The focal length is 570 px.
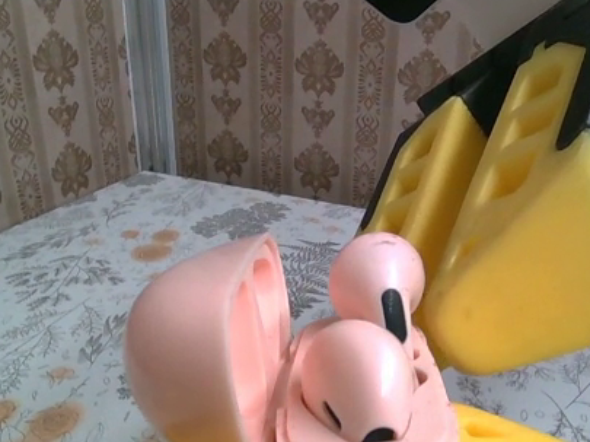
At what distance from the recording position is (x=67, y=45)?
73.1 cm

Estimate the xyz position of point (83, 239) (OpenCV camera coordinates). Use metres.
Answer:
(-0.221, 0.020, 0.626)

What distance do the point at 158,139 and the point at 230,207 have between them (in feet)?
0.738

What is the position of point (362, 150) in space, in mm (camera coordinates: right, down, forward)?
(91, -94, 760)

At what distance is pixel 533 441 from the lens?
7.0 cm

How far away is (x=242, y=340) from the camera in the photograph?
61 millimetres

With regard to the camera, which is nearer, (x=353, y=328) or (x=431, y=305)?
(x=353, y=328)

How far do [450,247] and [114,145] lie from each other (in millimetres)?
797

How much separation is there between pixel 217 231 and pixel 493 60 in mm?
532

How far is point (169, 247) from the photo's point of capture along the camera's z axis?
612 millimetres

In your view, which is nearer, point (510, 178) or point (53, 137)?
point (510, 178)

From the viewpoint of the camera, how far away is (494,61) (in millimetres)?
137

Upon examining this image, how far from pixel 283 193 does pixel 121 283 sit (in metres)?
0.346

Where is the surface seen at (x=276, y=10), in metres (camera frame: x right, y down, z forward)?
(-0.023, -0.273, 0.745)

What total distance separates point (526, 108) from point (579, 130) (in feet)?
0.066

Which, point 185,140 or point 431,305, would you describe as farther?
point 185,140

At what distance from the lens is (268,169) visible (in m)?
0.836

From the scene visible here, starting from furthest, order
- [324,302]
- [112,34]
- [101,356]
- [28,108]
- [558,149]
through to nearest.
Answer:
[112,34] > [28,108] > [324,302] > [101,356] > [558,149]

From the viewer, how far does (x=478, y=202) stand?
9.6 centimetres

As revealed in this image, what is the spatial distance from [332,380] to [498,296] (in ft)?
0.121

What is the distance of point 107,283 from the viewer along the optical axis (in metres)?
0.539

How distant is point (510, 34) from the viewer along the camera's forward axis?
134 millimetres

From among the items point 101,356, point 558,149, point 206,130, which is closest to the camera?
point 558,149
